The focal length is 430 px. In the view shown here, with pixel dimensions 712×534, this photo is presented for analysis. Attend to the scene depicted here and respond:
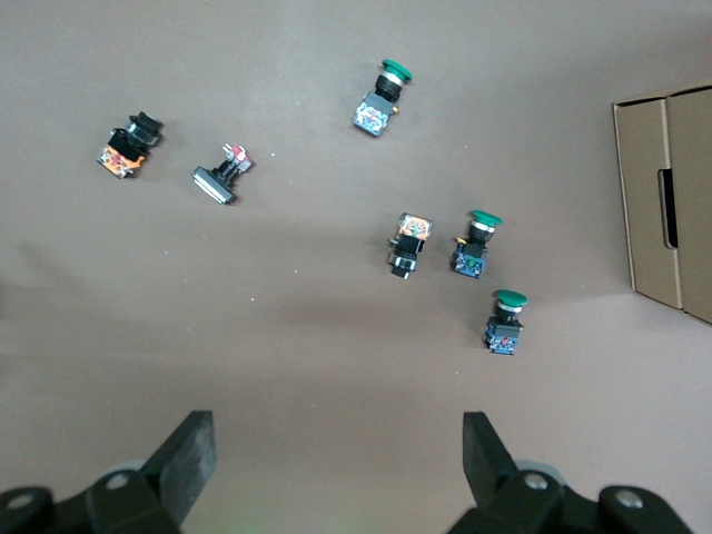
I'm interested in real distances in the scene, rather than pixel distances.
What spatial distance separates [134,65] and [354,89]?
0.821 ft

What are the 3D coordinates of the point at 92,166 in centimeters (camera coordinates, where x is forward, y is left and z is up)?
(50.6, 31.6, 12.2)

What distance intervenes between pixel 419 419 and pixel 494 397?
108mm

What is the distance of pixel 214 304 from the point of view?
55.1 cm

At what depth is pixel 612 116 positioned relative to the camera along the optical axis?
1.671 ft

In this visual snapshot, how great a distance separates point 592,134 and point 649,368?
333 millimetres

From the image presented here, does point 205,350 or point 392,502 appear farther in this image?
point 392,502

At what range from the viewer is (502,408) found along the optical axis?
0.60 metres

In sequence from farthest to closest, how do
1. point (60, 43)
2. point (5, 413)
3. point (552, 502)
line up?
1. point (5, 413)
2. point (60, 43)
3. point (552, 502)

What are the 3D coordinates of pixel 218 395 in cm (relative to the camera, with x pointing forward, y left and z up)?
(58.1, 19.0, -17.2)

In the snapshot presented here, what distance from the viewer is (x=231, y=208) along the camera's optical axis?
1.715 feet

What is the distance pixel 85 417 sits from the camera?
58.5cm

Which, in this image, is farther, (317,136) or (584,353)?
(584,353)

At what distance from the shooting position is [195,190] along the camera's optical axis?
1.695 feet

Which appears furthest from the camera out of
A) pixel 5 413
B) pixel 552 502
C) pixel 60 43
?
pixel 5 413

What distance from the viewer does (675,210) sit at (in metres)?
0.45

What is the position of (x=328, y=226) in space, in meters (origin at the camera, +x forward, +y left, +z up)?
(0.531, 0.037, 0.052)

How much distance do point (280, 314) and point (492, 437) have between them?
45.0 centimetres

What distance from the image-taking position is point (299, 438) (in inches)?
23.64

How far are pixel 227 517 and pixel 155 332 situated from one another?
0.30 metres

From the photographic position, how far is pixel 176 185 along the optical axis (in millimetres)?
515

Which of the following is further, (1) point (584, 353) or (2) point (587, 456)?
(2) point (587, 456)

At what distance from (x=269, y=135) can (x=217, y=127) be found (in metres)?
0.06
